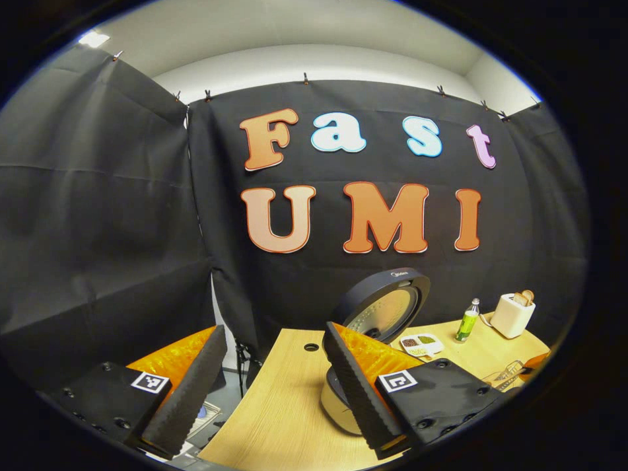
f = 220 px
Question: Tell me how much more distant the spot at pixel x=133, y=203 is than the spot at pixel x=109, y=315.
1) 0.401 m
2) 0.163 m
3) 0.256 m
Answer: 2)

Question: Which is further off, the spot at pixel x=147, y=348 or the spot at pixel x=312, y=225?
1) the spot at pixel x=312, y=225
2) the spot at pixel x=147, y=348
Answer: 1)

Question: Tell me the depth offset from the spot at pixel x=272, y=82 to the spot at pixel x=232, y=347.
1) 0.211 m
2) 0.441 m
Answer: 1)

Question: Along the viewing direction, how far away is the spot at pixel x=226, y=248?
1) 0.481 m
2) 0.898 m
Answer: 2)

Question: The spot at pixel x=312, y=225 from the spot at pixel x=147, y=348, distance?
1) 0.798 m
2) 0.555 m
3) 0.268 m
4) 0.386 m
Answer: 1)

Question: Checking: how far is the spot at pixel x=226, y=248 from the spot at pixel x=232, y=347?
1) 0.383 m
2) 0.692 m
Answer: 2)

